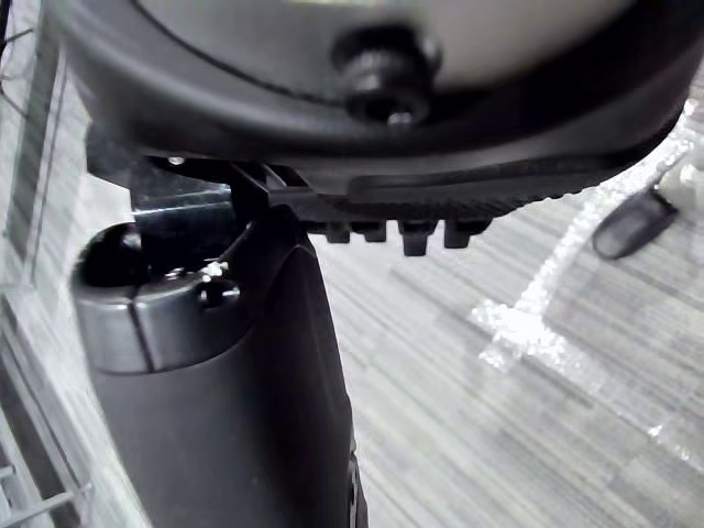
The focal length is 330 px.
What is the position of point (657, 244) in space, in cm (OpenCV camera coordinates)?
(45.6, -3.8, 50.7)

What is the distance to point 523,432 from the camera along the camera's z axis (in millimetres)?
624

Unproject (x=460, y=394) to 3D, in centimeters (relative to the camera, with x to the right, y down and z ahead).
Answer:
(20.6, 25.4, 67.8)

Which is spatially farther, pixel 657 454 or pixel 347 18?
pixel 657 454

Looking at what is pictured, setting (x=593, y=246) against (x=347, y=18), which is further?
(x=593, y=246)

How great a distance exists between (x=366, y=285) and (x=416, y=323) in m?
0.142

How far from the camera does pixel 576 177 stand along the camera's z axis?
0.063 m

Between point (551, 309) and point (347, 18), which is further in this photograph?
point (551, 309)

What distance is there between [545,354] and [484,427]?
0.193 m

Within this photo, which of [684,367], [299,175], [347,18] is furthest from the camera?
[684,367]

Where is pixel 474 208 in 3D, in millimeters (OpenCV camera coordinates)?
(26, -14, 76)

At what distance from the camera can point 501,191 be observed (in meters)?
0.066

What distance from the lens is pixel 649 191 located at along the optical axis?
0.496 m

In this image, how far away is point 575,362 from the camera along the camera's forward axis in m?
0.572

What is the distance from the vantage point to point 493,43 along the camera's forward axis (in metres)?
0.044

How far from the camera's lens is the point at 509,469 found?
0.645 metres

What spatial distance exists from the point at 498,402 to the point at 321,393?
0.669 metres

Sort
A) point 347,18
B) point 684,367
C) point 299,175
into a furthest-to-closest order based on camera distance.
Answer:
point 684,367
point 299,175
point 347,18

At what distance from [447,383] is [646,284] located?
38.1 cm

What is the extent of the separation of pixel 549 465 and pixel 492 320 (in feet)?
0.917

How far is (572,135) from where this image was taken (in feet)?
0.170

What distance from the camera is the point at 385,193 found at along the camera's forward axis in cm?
6.7
